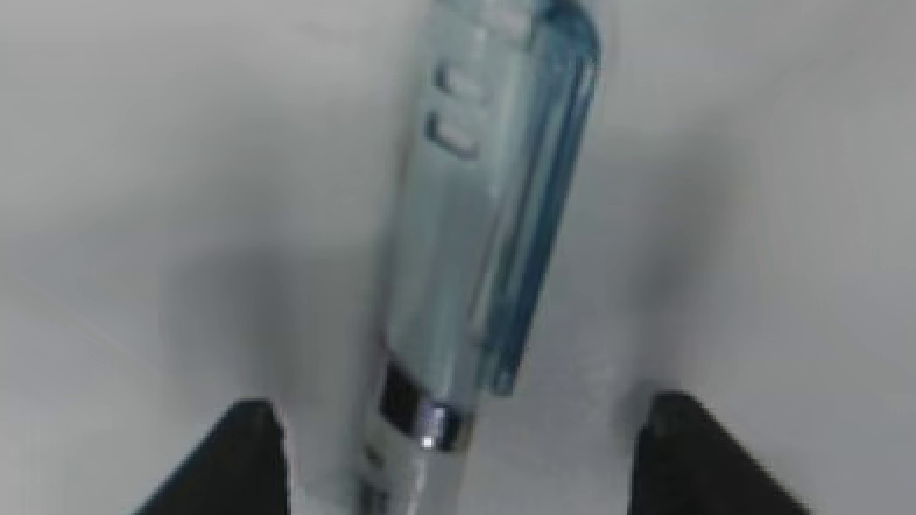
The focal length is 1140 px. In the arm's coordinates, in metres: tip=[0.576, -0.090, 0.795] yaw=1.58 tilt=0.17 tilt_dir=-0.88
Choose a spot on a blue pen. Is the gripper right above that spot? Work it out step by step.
Blue pen: pixel (460, 308)
Going straight down, the gripper lands at: (451, 431)
Offset right in the picture ≈ 0.001 m
Offset up in the picture ≈ 0.017 m
Picture right, in the arm's axes = (cos(yaw), sin(yaw)) = (cos(1.58), sin(1.58)) = (-0.009, 1.000)
Picture up, in the arm's axes = (-sin(yaw), cos(yaw)) = (-1.000, -0.009)
Move = offset right × picture right + offset up × picture up = 0.001 × (-0.009, 1.000) + 0.017 × (-1.000, -0.009) = (-0.017, 0.001) m
New position = tip + move = (0.576, -0.090) + (-0.017, 0.001) = (0.559, -0.089) m
Distance to move = √((-0.017)² + 0.001²) = 0.017 m
Lined up (within 0.02 m)? 0.017 < 0.02, so yes
